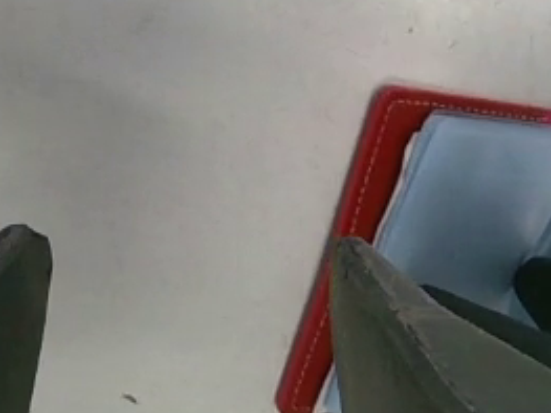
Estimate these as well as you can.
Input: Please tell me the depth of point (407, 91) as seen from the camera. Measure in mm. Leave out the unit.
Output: 246
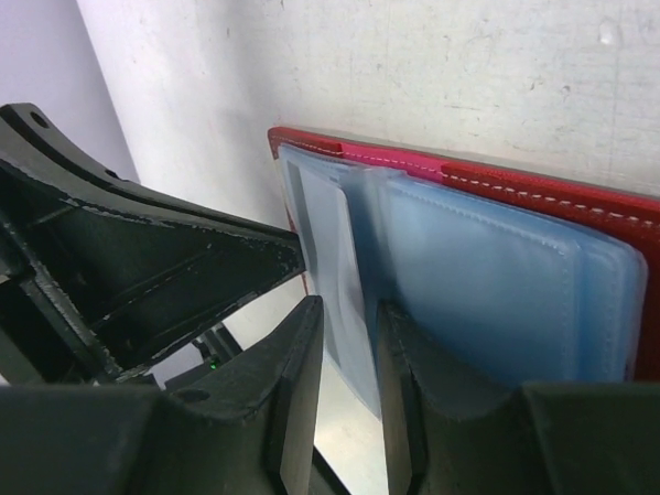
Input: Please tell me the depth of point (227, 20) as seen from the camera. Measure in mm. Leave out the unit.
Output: 195
